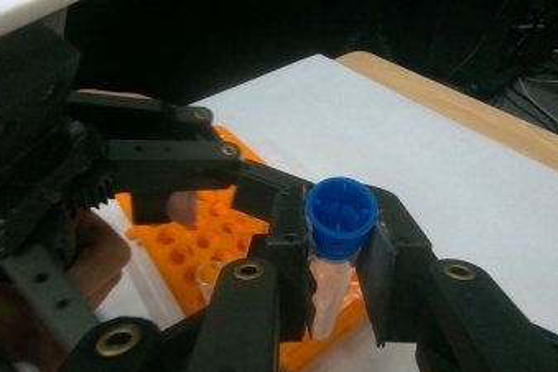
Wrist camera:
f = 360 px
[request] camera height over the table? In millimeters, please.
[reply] 260
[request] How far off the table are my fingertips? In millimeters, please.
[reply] 175
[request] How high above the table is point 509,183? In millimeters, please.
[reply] 0
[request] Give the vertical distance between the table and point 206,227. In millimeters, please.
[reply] 48
